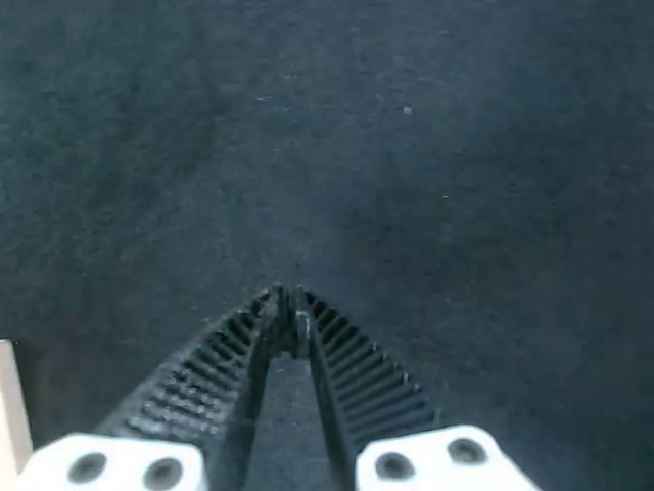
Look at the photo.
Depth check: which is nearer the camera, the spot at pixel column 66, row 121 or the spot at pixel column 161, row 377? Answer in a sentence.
Comparing how far the spot at pixel column 66, row 121 and the spot at pixel column 161, row 377 are from the camera, the nearer is the spot at pixel column 161, row 377.
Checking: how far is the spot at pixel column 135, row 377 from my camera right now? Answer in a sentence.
The distance between the lens and the spot at pixel column 135, row 377 is 15.7 cm.
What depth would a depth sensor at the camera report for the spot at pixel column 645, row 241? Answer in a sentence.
In camera coordinates, the spot at pixel column 645, row 241 has a depth of 14.6 cm.
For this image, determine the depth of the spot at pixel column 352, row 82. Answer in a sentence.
The distance between the camera and the spot at pixel column 352, row 82 comes out to 15.1 cm.
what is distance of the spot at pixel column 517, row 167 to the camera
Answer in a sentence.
The camera sees the spot at pixel column 517, row 167 at a depth of 14.8 cm.
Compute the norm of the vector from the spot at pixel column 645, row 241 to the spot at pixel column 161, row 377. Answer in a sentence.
The Euclidean distance from the spot at pixel column 645, row 241 to the spot at pixel column 161, row 377 measures 14.6 cm.
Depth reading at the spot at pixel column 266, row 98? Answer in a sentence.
By my estimate, the spot at pixel column 266, row 98 is 15.3 cm from the camera.
